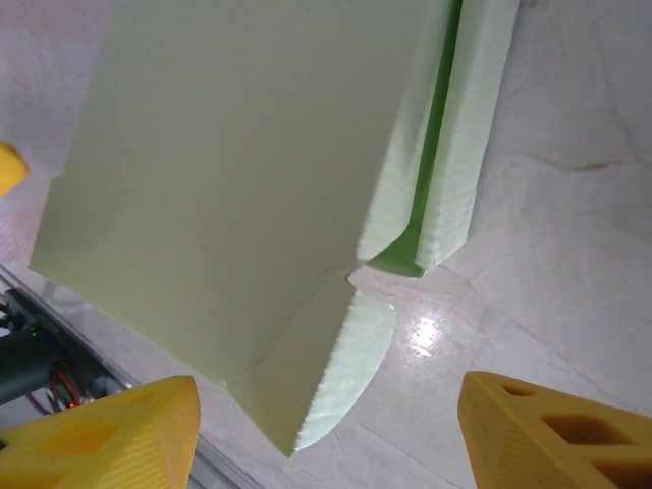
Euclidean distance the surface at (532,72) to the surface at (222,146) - 10.0 centimetres
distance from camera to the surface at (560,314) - 13.6 centimetres
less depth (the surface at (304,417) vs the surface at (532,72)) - the surface at (304,417)
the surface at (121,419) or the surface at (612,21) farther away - the surface at (612,21)
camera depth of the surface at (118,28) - 15.4 centimetres
